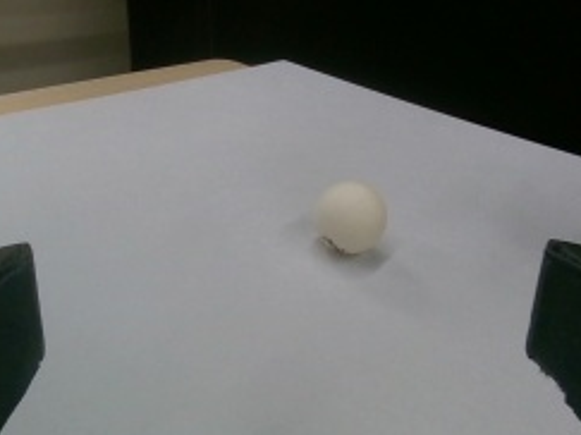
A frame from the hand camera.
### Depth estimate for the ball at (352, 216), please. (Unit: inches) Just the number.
11.0

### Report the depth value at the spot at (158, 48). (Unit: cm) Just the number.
135.8

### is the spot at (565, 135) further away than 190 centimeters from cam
No

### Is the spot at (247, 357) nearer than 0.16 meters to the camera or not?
No

